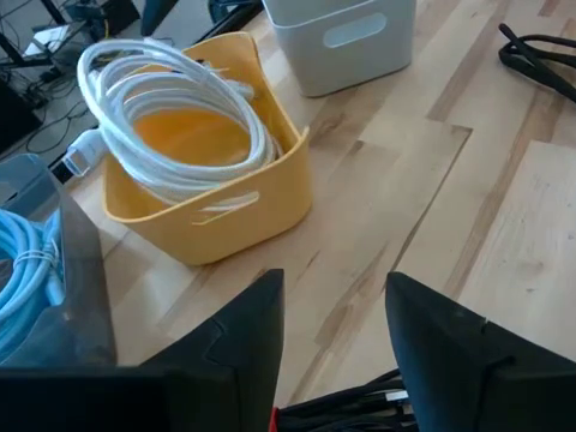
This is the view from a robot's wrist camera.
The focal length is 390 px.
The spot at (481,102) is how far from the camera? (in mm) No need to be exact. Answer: Somewhere near 336 millimetres.
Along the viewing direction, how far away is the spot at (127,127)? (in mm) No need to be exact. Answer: 280 millimetres or so.
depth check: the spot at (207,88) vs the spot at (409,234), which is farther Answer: Probably the spot at (207,88).
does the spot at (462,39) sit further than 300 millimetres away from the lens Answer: Yes
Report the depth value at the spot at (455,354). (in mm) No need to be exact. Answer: It's 67 millimetres away.
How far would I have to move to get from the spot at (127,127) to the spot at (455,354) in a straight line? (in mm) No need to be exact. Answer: That's roughly 271 millimetres.
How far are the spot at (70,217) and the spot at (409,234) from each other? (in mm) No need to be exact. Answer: Roughly 267 millimetres.
